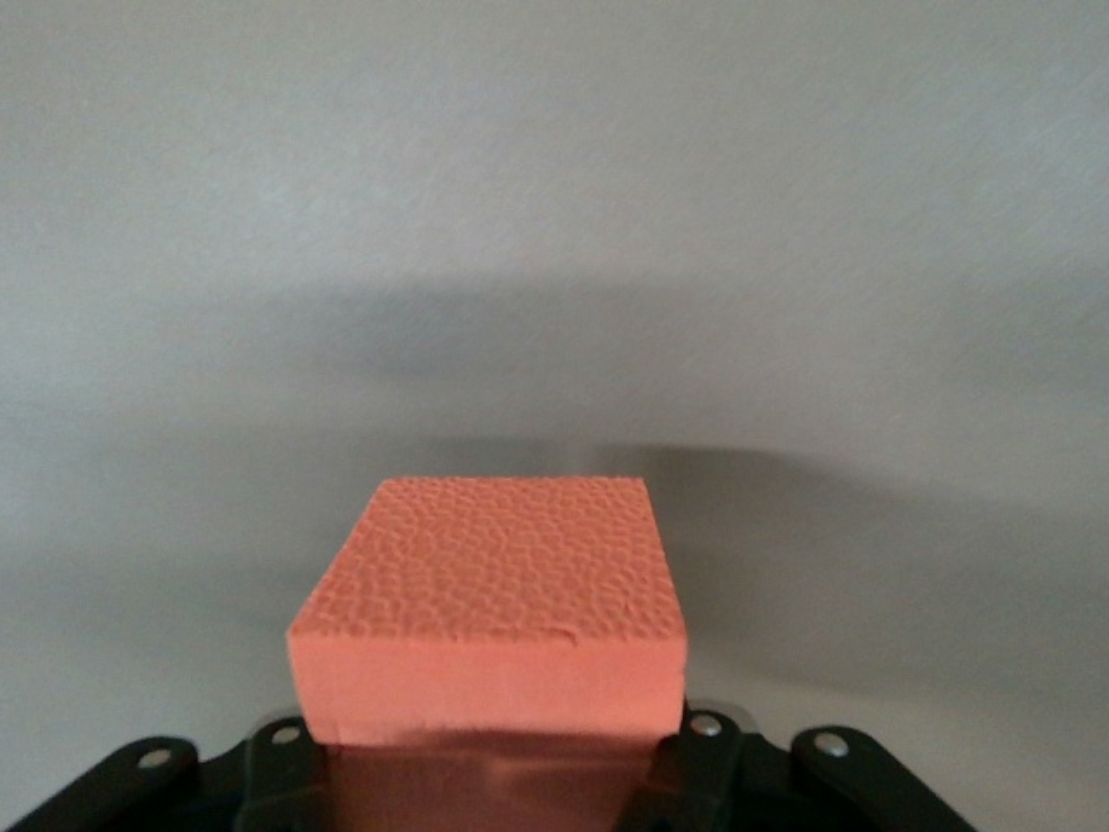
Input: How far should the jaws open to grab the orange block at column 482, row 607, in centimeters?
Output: Maybe 6.3 cm.
